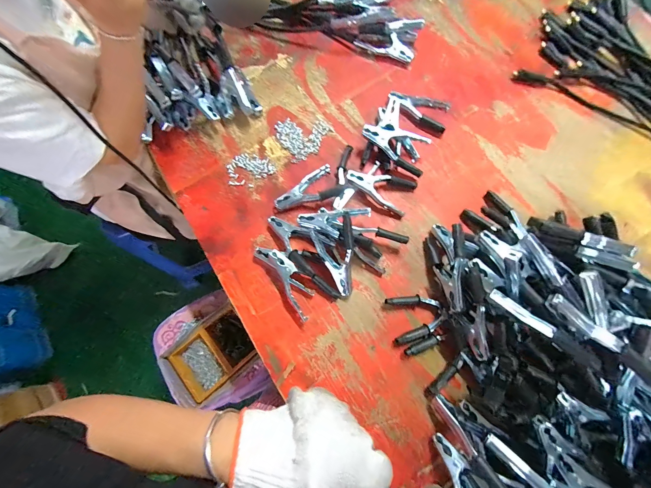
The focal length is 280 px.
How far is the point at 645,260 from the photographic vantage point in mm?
547

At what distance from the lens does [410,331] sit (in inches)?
19.93

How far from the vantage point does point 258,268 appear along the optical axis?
552 millimetres

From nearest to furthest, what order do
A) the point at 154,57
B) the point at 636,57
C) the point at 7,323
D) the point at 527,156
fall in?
the point at 154,57
the point at 527,156
the point at 636,57
the point at 7,323

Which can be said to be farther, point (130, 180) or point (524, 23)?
point (524, 23)

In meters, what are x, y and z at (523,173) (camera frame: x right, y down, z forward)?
(0.424, -0.150, 0.606)

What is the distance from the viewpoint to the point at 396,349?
0.509 m

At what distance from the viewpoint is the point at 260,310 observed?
0.532m

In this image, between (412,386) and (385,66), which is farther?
(385,66)

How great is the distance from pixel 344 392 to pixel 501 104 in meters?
0.696

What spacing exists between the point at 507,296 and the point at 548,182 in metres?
0.324

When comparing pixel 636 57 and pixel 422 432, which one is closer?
pixel 422 432

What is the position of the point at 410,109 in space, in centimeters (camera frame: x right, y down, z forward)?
(18.0, -28.5, 59.9)

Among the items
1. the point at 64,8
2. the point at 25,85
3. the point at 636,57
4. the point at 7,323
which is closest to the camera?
the point at 25,85

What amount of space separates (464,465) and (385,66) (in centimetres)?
79.1

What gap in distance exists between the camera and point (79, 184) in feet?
1.884

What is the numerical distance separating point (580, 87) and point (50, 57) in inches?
39.66

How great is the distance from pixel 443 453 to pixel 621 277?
40.7cm

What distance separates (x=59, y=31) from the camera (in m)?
0.442

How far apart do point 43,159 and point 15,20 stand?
187 millimetres

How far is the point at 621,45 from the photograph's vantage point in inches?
26.87

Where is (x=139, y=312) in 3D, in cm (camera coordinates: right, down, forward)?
(-91.8, 33.7, 139.5)

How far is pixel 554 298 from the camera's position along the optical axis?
40.5cm
